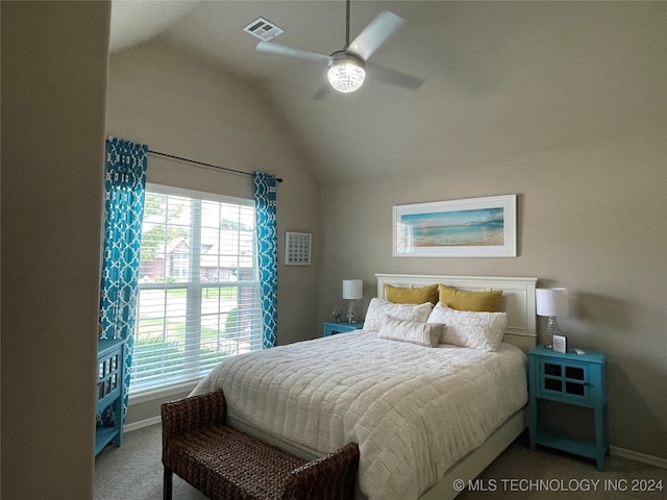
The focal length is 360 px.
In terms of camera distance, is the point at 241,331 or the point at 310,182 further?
the point at 310,182

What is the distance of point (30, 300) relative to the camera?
0.52 meters

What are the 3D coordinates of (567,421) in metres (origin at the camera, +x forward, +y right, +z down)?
(3.12, 2.03, 1.49)

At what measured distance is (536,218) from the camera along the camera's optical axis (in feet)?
11.1

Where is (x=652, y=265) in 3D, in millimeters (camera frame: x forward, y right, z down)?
(2811, 2501, 118)

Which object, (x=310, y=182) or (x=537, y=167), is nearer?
(x=537, y=167)

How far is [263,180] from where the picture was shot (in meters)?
4.32

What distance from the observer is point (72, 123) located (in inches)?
22.0

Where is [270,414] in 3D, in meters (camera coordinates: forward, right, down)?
(2.16, -0.38, 0.99)

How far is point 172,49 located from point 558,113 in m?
3.59

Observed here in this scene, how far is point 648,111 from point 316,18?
2.73m

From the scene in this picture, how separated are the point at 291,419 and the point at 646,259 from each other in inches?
117

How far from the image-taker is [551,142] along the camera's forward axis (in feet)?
10.7

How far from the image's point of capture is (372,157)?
4375 millimetres

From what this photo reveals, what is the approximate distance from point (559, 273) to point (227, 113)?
148 inches

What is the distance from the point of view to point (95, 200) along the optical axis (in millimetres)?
596

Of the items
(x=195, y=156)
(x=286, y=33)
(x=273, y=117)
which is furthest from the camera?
(x=273, y=117)

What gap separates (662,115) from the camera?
2762 millimetres

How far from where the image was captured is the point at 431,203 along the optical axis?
4.05m

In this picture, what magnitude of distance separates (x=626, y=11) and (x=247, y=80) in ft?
11.1

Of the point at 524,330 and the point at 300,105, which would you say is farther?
the point at 300,105

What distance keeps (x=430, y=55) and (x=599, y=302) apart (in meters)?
2.51

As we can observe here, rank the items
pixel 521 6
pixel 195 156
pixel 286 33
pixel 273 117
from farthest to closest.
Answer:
pixel 273 117
pixel 195 156
pixel 286 33
pixel 521 6
